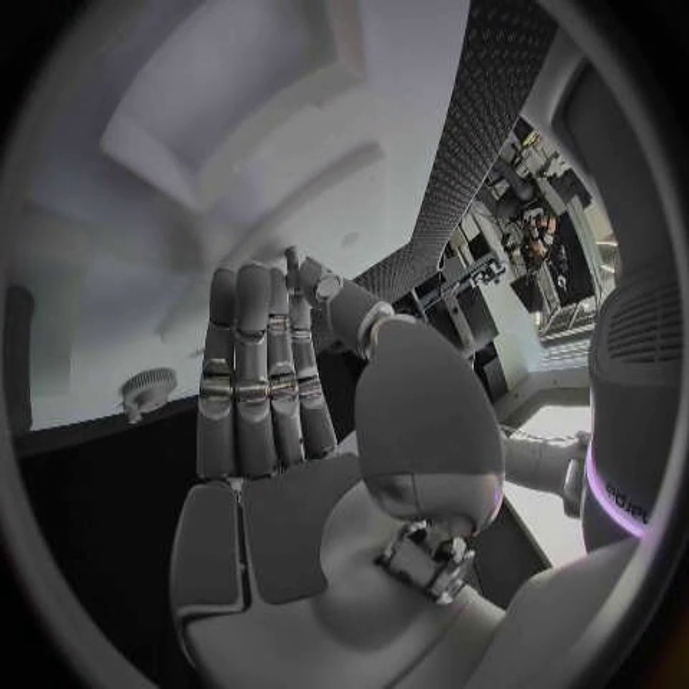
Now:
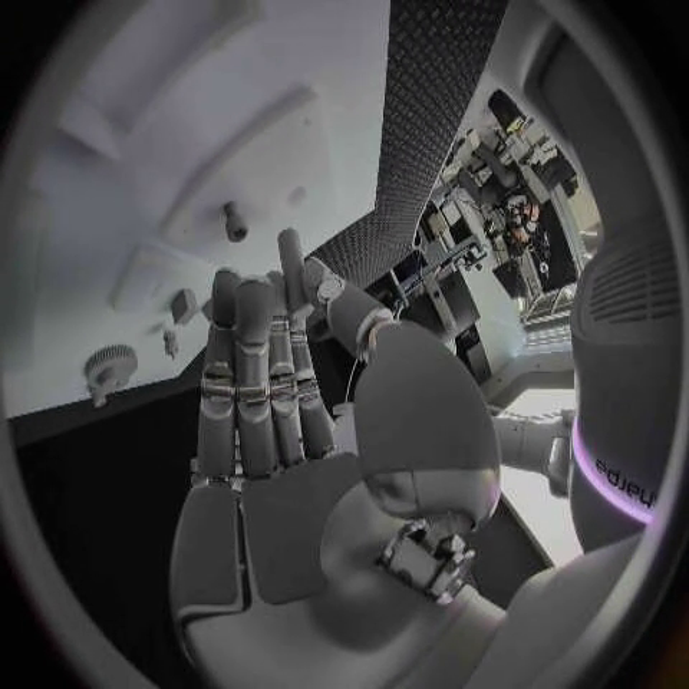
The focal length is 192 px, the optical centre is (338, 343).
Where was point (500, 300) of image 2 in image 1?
[517, 314]
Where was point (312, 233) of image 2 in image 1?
[354, 265]
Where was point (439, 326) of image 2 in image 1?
[458, 342]
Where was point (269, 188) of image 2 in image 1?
[327, 232]
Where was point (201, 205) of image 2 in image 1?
[262, 246]
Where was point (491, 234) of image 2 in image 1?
[509, 248]
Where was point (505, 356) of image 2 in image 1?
[523, 371]
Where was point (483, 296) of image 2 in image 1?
[500, 311]
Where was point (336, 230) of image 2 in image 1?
[374, 262]
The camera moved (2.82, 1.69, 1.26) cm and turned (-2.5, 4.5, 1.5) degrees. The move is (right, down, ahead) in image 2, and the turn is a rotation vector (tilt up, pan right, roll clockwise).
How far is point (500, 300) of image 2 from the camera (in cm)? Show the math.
Same point in image 1: (517, 314)
Lens distortion: too large to triangulate
Estimated depth ≈ 254.2 cm
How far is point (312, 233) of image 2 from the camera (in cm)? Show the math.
Same point in image 1: (354, 265)
Lens distortion: too large to triangulate
Estimated depth ≈ 19.7 cm
